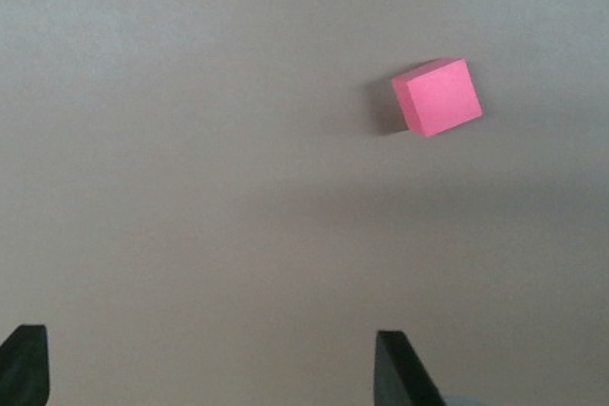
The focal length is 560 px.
The gripper must shift which way to line up with the pink cube, left or right?
=> To center on the pink cube, the arm must translate right.
Would a 200 mm advance of the TCP along its approach vector fall short of the pink cube?
=> Yep.
Using the camera on my hand, how far up or down is the pink cube from where I point? Roughly is fine.
=> The end-effector-frame vertical offset from the gripper line to the pink cube comes out to 84 mm up.
